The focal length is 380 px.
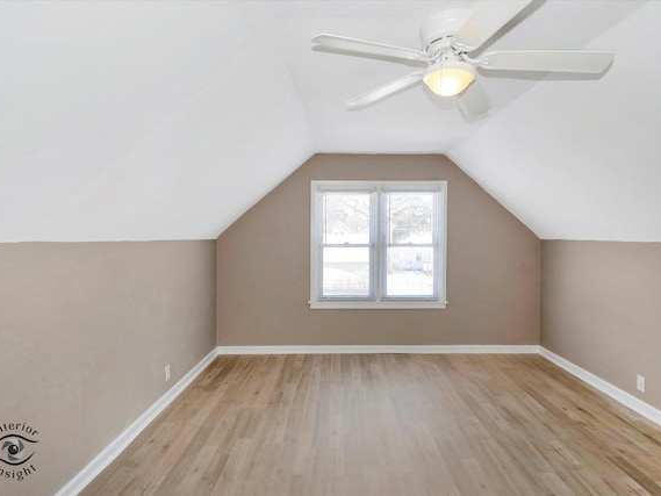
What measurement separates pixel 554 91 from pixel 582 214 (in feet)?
5.12

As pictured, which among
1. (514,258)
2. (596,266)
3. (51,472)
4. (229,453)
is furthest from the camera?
(514,258)

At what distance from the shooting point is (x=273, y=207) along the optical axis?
487 cm

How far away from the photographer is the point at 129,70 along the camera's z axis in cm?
153

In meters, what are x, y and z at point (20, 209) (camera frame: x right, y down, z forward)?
(-1.34, -0.17, 1.69)

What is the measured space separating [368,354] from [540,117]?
322cm

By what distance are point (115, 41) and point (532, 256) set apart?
486cm

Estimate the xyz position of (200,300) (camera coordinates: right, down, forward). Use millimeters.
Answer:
(-1445, 582, 4304)

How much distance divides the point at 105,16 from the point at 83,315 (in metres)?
1.73

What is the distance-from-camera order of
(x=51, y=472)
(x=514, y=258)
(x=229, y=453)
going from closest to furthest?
(x=51, y=472)
(x=229, y=453)
(x=514, y=258)

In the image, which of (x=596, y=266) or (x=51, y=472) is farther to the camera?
(x=596, y=266)

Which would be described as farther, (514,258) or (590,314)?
(514,258)

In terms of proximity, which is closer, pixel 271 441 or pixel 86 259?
pixel 86 259

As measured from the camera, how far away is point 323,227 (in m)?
4.95

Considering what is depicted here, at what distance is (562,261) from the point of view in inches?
172

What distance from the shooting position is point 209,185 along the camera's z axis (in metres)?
3.17

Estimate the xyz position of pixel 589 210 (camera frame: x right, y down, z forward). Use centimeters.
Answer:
(230, -33, 336)

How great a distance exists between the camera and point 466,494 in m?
2.21

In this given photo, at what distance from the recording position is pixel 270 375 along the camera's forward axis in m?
4.12

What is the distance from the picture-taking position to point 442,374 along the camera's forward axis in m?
4.10

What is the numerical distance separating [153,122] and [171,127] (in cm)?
16

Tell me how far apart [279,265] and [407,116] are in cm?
244

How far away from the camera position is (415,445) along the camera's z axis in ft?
8.96
